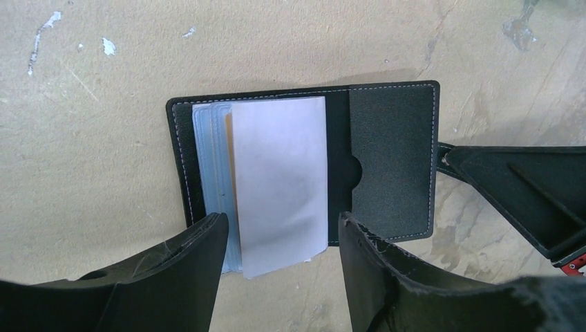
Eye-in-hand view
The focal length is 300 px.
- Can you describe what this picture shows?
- An open black stitched holder with pale papers on one side lies on a worn, light-coloured surface, with dark gripper fingers at the bottom of the view.
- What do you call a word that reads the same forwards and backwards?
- A palindrome
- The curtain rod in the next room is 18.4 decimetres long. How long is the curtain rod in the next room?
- 18.4 decimetres
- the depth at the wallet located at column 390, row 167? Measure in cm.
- Approx. 18.4 cm
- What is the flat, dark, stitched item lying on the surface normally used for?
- It is normally used for holding and carrying things like papers or cards.
